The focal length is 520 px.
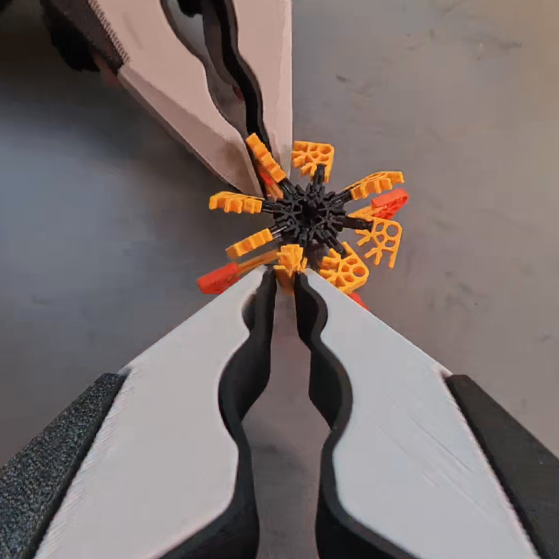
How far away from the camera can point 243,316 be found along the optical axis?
0.11 metres

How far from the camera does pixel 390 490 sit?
0.234 feet

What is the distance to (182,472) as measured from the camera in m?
0.07

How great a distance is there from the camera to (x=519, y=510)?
68mm

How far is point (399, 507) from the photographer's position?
0.07 m

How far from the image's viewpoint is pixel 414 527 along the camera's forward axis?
66 millimetres

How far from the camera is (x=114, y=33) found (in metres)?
0.17

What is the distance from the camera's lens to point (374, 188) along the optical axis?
0.17 m

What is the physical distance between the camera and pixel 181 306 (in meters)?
0.19
